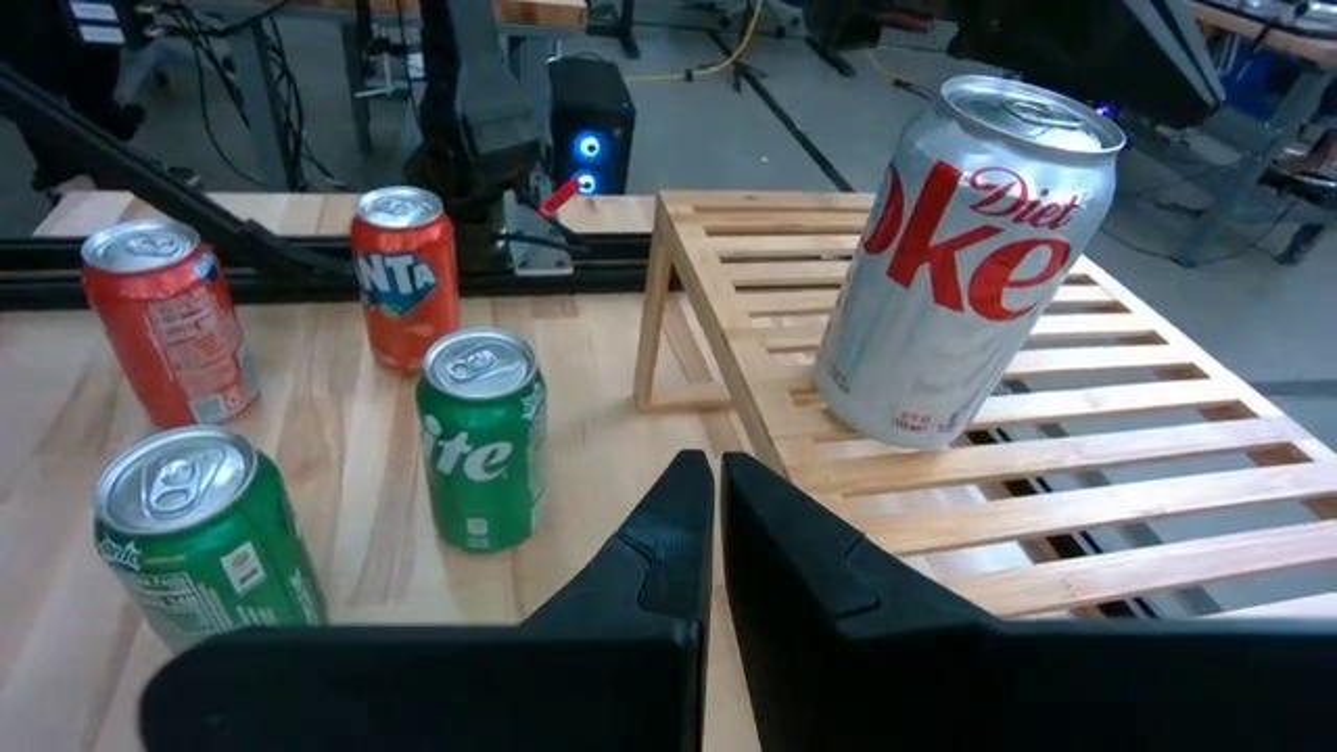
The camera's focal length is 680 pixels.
1. Estimate the camera's range to the silver Diet Coke can located at (964,262). Report lengths in millimetres.
197 mm
2. Determine the physical width of the silver Diet Coke can located at (964,262). Report lengths in millimetres.
60 mm
